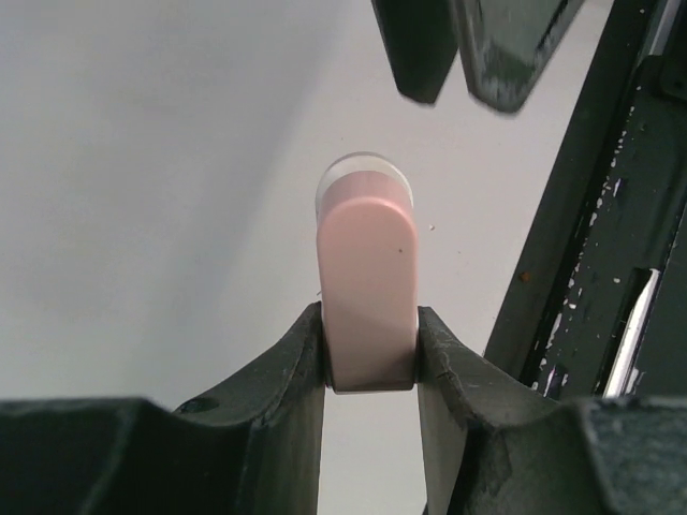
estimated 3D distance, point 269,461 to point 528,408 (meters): 0.04
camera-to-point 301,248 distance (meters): 0.36
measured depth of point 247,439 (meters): 0.05
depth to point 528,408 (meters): 0.07
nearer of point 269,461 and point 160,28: point 269,461
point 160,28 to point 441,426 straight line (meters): 0.44
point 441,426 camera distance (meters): 0.08
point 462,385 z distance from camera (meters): 0.08
